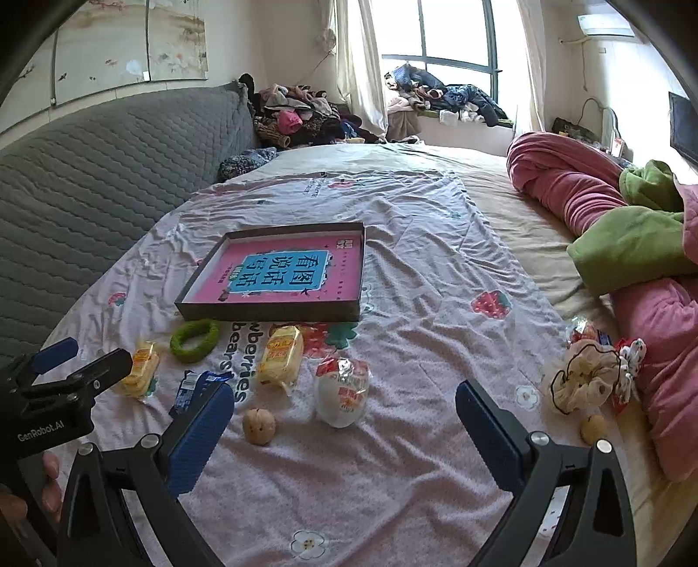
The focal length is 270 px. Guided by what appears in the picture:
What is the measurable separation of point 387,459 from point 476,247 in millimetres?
420

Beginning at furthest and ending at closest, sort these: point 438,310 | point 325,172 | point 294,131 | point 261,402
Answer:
point 294,131
point 325,172
point 438,310
point 261,402

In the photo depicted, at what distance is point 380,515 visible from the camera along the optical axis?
17.5 centimetres

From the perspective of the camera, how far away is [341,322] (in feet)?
1.198

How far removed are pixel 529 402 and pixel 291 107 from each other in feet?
6.932

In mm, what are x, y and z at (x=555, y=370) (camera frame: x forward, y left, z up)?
(227, -233, -73)

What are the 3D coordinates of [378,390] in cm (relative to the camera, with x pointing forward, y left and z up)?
(26.9, -3.3, -8.9)

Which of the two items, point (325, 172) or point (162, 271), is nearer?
point (162, 271)

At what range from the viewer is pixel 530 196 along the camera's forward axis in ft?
2.230

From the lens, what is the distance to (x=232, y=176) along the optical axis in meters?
1.145

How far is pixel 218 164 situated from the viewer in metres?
1.133

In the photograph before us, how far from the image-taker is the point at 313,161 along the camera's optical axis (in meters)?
1.157

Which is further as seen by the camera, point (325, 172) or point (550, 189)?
point (325, 172)

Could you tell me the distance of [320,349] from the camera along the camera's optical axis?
32.9 centimetres

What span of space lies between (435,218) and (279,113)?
64.22 inches

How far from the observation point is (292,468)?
0.209m

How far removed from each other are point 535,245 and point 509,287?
207 mm

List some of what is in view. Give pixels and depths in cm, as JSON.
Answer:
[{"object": "white wrapped snack", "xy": [343, 390], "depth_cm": 22.4}]
